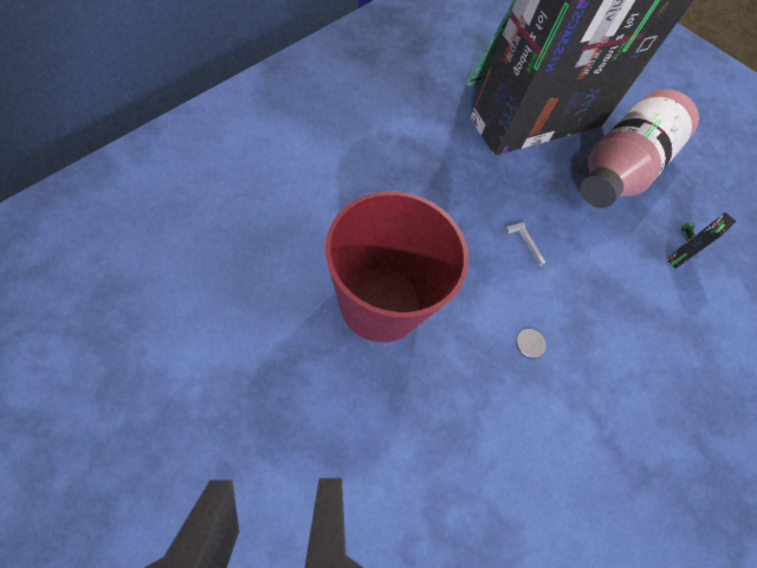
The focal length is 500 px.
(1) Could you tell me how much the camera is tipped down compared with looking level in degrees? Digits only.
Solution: 62
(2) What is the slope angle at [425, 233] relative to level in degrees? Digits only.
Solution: 80
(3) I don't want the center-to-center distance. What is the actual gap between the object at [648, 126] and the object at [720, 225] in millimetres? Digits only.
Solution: 53
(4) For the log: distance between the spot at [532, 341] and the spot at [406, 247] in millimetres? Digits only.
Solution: 116
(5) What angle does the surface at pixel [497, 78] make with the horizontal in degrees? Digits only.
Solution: 90
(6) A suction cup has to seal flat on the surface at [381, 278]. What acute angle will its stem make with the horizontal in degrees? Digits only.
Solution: 90
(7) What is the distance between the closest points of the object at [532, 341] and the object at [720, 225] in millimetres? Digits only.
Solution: 140
